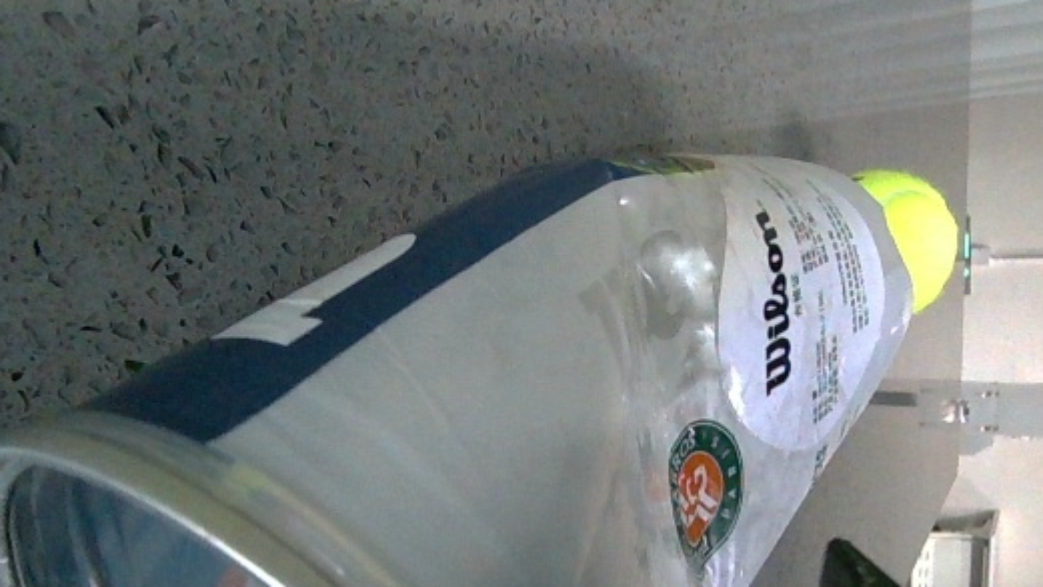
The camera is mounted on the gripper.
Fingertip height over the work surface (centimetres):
6.5
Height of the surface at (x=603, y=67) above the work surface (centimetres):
0.0
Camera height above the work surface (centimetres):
10.5
